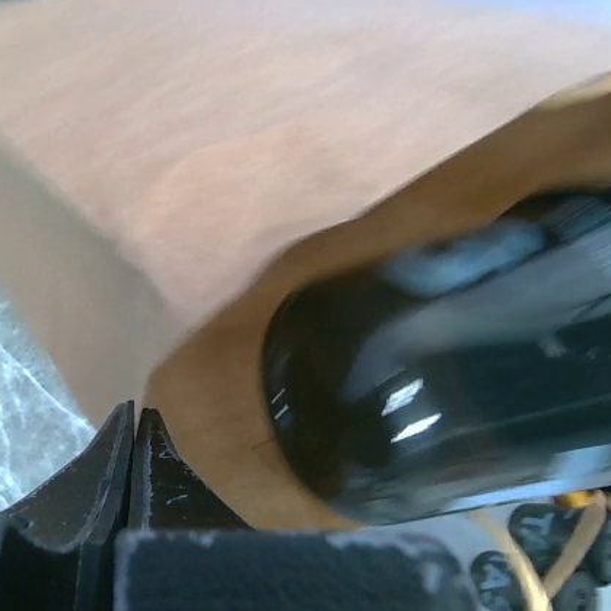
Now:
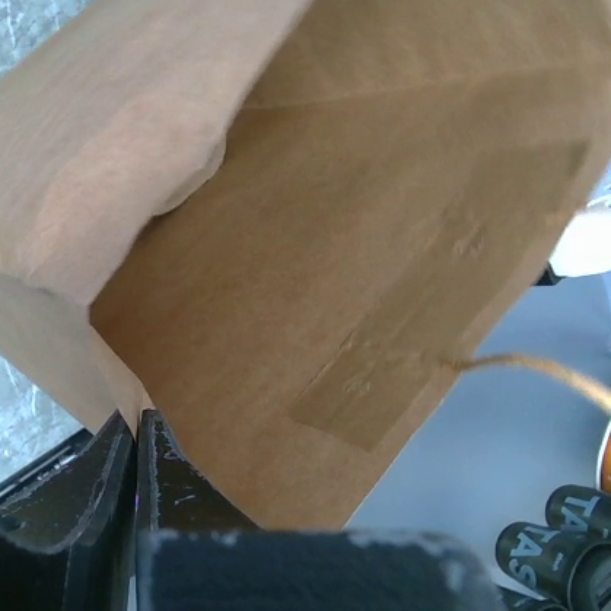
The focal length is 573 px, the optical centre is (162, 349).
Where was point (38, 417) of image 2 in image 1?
out of view
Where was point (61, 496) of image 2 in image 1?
on the gripper
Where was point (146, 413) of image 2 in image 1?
on the gripper
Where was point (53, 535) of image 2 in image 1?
on the gripper
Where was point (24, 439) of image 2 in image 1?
out of view
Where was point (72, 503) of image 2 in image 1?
on the gripper
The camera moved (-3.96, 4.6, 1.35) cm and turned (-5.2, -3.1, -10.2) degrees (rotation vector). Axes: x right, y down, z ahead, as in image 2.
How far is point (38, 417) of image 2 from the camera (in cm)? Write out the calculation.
Match in image 1: out of view, so can't triangulate
Depth by eye ~ 43.6 cm
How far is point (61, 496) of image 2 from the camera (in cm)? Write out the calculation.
Match in image 1: it moves with the camera, so can't triangulate
Depth by eye ~ 8.6 cm
